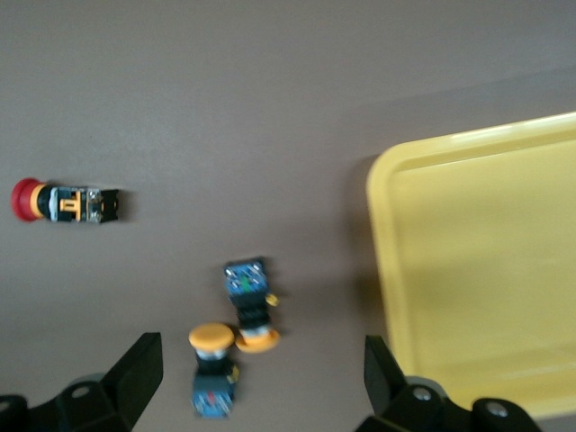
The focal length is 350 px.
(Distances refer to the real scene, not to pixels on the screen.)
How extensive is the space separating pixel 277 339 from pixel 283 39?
0.268 metres

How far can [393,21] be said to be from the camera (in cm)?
30.3

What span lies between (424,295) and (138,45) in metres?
0.346

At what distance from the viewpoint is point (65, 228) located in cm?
32.4

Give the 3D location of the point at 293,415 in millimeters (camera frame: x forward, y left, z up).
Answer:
(343, -4, -196)

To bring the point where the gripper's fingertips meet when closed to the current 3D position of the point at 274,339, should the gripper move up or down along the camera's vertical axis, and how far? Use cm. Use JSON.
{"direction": "down", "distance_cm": 5.1}

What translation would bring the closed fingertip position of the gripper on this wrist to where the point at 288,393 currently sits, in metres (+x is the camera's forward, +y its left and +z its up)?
(0.176, -0.009, -0.114)

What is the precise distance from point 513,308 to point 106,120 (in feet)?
1.368

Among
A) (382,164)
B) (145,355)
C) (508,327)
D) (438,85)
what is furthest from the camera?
(508,327)

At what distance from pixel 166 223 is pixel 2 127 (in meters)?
0.172

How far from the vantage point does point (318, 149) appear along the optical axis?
1.032 feet

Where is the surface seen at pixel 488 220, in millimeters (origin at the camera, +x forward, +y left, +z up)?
(318, -182, -2)

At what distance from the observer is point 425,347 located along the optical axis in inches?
13.09

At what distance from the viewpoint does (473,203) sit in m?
0.317

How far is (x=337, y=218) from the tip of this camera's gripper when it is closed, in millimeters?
176

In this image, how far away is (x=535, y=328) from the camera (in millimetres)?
329

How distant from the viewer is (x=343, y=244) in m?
0.323

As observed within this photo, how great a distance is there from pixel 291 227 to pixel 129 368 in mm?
215

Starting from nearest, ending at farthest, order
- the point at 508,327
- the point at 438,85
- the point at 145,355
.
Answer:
1. the point at 145,355
2. the point at 438,85
3. the point at 508,327

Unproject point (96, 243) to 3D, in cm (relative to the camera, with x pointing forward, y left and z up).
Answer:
(32.5, 18.2, -2.5)

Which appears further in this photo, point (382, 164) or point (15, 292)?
point (15, 292)

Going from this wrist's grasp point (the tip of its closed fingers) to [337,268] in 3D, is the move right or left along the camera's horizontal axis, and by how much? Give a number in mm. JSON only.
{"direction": "right", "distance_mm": 54}

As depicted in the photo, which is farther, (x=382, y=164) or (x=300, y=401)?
(x=300, y=401)

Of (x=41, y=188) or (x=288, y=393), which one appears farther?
(x=288, y=393)

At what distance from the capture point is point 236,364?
338 mm

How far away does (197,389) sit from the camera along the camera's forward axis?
31.0 centimetres

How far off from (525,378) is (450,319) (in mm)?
95
